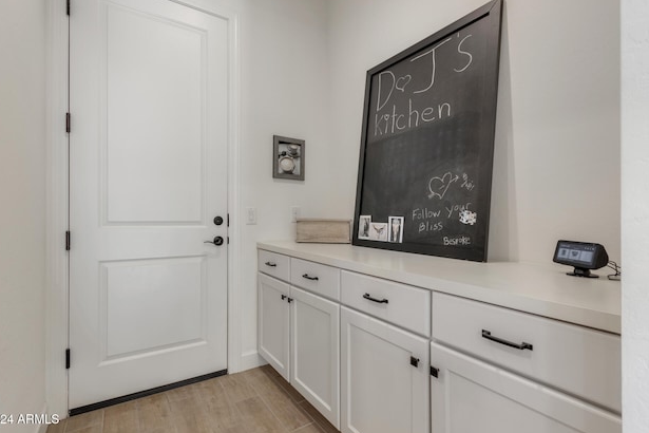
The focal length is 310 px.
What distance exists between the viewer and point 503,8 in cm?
143

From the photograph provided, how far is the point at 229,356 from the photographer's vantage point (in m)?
2.16

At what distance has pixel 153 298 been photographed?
1.94 metres

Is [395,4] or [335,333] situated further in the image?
[395,4]

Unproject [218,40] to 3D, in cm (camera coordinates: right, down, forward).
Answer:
(-73, -122, 215)

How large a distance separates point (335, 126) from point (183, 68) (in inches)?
45.4

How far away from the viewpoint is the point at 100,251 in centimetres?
179

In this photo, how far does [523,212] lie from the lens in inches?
54.0

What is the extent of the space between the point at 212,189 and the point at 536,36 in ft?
6.30

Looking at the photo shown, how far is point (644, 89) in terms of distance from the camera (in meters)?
0.48

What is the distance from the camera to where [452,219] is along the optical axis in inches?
60.2

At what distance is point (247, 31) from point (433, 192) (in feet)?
5.78

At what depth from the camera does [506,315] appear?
83 cm

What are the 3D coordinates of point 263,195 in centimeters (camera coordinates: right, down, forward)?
(-45, -15, 230)

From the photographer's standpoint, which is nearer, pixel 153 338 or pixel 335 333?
pixel 335 333

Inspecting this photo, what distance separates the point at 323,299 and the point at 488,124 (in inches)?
44.1

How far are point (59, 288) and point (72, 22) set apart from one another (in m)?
1.46

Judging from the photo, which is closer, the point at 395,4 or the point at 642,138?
the point at 642,138

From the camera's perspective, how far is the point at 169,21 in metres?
1.98

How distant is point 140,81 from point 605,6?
7.42ft

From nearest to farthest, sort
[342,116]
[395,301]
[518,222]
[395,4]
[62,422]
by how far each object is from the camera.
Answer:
[395,301], [518,222], [62,422], [395,4], [342,116]

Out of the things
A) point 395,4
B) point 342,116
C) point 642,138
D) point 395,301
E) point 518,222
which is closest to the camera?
point 642,138

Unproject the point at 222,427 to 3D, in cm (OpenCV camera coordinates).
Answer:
(-53, 108, 162)
